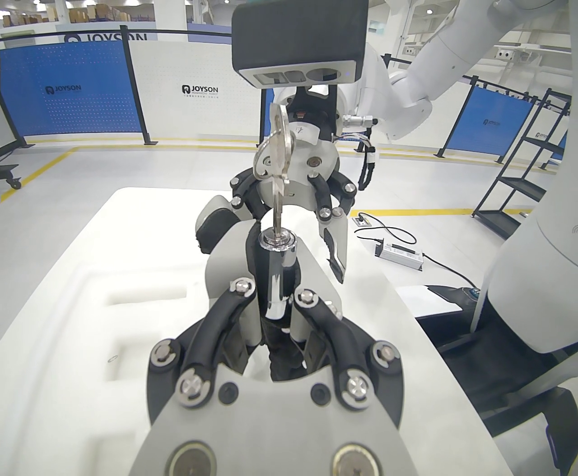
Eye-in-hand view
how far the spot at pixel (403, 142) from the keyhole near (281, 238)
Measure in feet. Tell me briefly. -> About 13.6 ft, straight-line.
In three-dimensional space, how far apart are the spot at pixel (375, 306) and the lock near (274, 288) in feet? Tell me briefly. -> Straight line: 1.1 ft.
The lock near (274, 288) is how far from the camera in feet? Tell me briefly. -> Roughly 0.3 ft.
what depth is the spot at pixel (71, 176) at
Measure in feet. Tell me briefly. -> Close to 6.2 ft.
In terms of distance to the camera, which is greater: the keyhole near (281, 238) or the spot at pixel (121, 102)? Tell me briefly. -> The spot at pixel (121, 102), I'd say.
